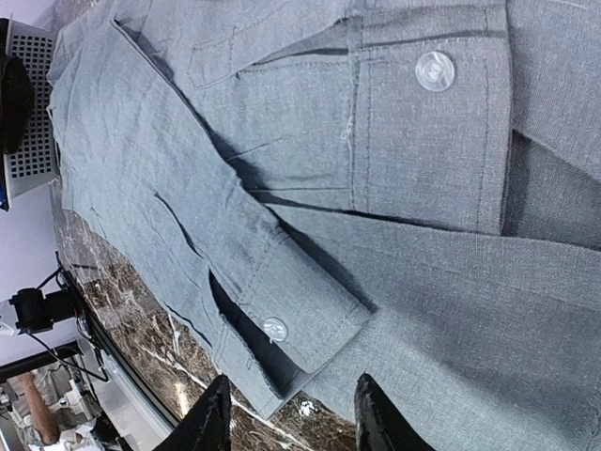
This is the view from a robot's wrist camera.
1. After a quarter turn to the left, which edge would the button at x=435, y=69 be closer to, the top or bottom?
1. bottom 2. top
2. top
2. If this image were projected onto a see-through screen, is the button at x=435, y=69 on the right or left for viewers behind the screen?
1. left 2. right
1. left
